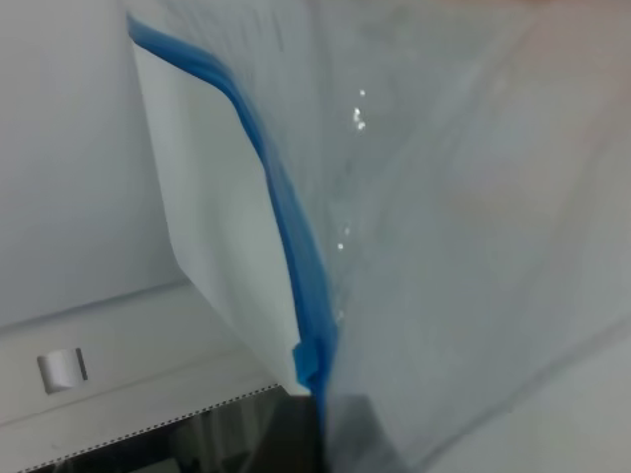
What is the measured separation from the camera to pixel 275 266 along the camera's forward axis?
1.710 feet

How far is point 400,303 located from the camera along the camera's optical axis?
33.2 cm

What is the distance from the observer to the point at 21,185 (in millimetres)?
751

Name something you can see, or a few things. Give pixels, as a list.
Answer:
- strip (269, 176)

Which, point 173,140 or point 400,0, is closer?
point 400,0

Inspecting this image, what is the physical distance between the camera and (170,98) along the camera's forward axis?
0.648 meters

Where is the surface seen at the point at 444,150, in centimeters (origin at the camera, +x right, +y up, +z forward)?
(4.9, 3.3, 30.6)

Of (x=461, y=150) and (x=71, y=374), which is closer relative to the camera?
(x=461, y=150)

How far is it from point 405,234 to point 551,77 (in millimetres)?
94

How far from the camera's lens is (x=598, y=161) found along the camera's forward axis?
249 millimetres

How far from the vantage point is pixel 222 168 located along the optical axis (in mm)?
571

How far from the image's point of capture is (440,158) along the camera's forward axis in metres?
0.309

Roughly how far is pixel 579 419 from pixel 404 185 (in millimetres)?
111

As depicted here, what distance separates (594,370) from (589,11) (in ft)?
0.384

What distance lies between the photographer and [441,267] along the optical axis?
0.315 m

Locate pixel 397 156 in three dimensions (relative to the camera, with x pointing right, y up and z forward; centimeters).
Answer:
(3.4, 3.3, 33.1)

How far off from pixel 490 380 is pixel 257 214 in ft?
0.855

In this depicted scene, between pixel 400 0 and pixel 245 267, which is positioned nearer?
pixel 400 0
